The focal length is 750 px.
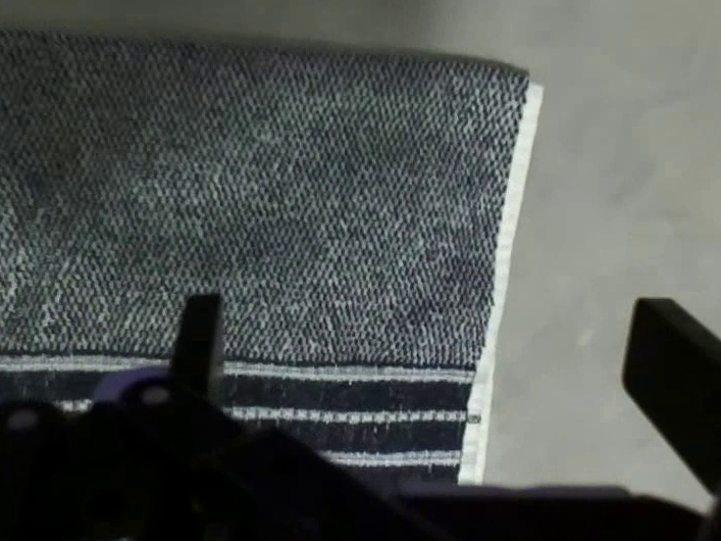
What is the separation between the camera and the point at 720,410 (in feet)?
0.444

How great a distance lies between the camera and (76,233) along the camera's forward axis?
30.0 centimetres

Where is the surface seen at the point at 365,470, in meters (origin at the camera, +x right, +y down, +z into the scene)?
(0.002, 0.092, 0.353)

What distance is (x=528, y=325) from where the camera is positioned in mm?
378

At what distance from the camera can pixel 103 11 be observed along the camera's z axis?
30.3cm

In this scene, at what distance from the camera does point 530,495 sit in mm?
100

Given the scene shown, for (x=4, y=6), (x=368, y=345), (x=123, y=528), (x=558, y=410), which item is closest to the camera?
(x=123, y=528)

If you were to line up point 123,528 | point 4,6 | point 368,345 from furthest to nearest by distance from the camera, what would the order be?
point 368,345, point 4,6, point 123,528

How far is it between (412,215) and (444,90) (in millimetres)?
58

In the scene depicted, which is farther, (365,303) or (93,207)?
(365,303)

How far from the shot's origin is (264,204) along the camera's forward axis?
320mm

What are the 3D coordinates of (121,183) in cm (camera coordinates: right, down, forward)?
(-9.9, -3.6, 30.2)

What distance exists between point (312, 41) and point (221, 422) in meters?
0.252

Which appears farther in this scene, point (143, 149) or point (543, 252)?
point (543, 252)

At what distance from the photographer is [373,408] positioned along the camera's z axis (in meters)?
0.350

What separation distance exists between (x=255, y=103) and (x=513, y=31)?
0.126 m

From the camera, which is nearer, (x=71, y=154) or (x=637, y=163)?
(x=71, y=154)

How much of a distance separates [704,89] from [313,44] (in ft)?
0.637

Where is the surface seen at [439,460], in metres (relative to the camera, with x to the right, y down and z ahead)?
(0.036, 0.089, 0.361)

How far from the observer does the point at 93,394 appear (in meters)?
0.311

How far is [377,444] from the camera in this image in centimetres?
35.2

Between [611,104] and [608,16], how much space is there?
41 millimetres

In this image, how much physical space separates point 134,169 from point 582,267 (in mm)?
220
